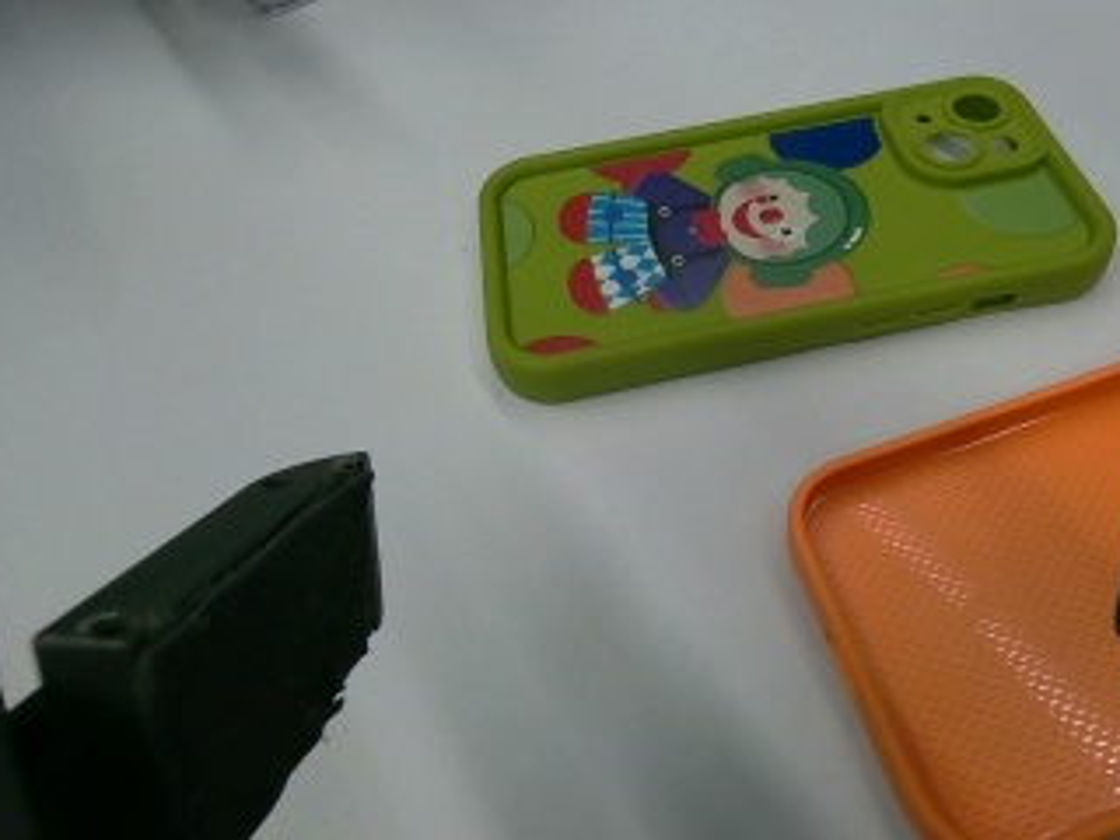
The maximum extent of the green case @ <701, 250> is roughly 0.15 m.
Out of the orange case @ <964, 526> and the green case @ <701, 250>, closest to the camera is the orange case.
